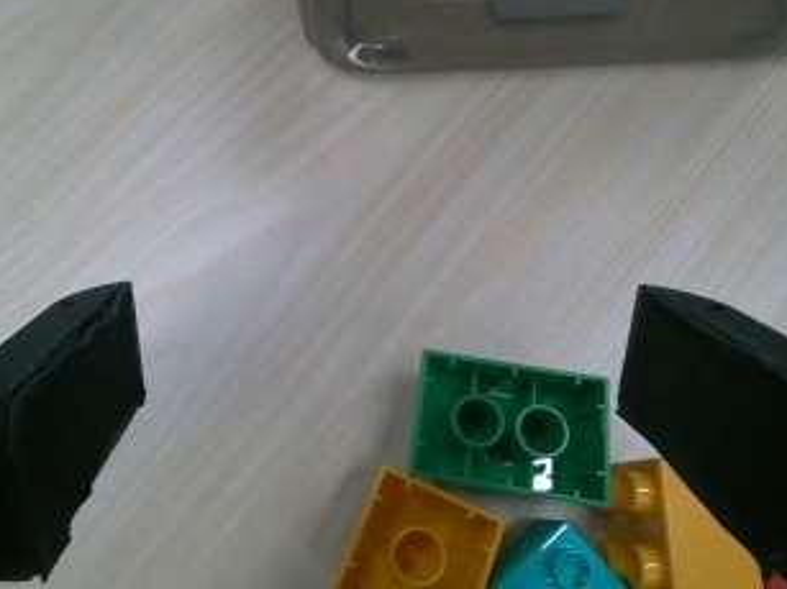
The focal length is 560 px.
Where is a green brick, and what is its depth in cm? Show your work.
Position in the image: (513, 418)
Edge pixels: (417, 414), (609, 442)
Apparent span = √((609 − 417)² + (442 − 414)²) = 194 px
Real span ≈ 4.7 cm
Distance from the camera = focal length × real span ÷ apparent span = 560 × 4.7 ÷ 194 = 13.6 cm
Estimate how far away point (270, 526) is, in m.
0.15
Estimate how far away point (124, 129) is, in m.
0.20
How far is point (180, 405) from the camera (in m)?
0.17
